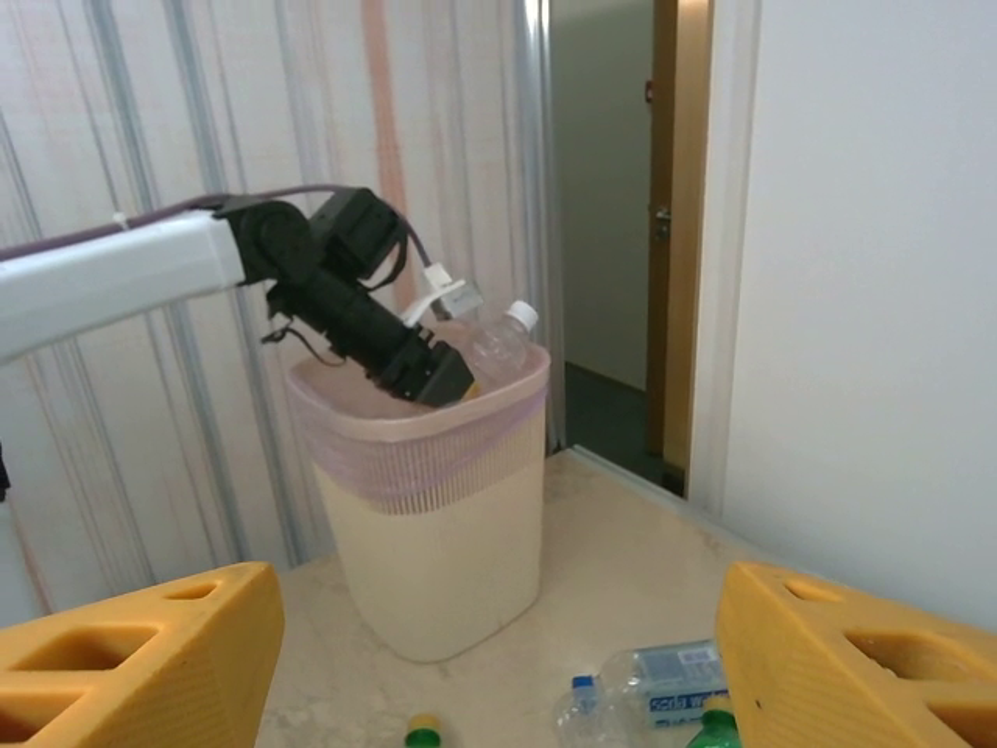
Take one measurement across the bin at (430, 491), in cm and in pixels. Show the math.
True size ~ 22.7 cm
Edges: (327, 513), (540, 500)
Size in the image = sqrt((540 - 327)**2 + (513 - 500)**2) = 213 px
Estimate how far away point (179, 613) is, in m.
0.074
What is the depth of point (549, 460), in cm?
104.7
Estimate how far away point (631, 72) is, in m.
2.602
